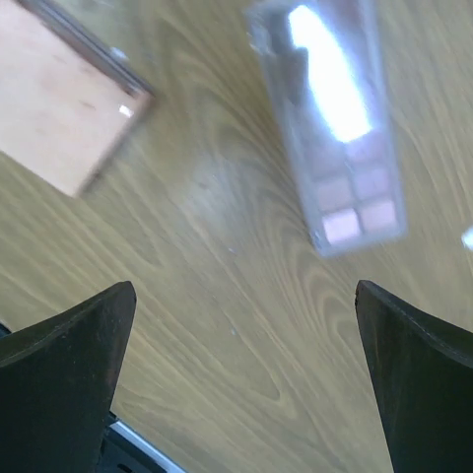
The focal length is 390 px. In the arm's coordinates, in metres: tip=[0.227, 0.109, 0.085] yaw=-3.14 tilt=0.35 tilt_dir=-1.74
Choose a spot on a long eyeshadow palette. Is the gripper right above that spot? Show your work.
Long eyeshadow palette: at (316, 46)
Spot straight below the gripper: (238, 207)
Gap right in the picture ≈ 0.037 m
Gap up in the picture ≈ 0.080 m
Picture right, in the arm's axes = (cos(yaw), sin(yaw)) = (cos(-3.14), sin(-3.14)) = (-1.000, -0.002)
Picture up, in the arm's axes = (-sin(yaw), cos(yaw)) = (0.002, -1.000)
Move = gap right * picture right + gap up * picture up = 0.037 * (-1.000, -0.002) + 0.080 * (0.002, -1.000) = (-0.037, -0.080) m
Goal = tip + move = (0.227, 0.109) + (-0.037, -0.080) = (0.190, 0.029) m
Length of the move = sqrt((-0.037)^2 + (-0.080)^2) = 0.088 m
Lined up (within 0.02 m)? 0.088 >= 0.02, so no
